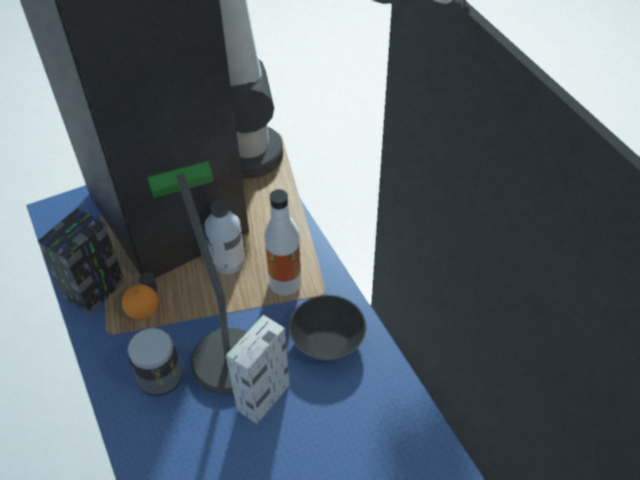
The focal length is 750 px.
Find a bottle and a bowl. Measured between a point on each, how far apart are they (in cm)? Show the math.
Bottle: pixel (282, 247), depth ≈ 126.1 cm
Bowl: pixel (327, 327), depth ≈ 131.7 cm
Difference across the image ≈ 16.0 cm
Depth difference = 131.7 − 126.1 = 5.6 cm
Distance = √(difference across the image² + depth difference²) = √(16.0² + 5.6²) = 17.0 cm
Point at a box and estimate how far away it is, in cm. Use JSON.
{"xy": [259, 368], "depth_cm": 110.8}
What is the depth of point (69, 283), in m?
1.293
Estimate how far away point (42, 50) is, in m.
1.212
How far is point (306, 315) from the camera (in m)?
1.317
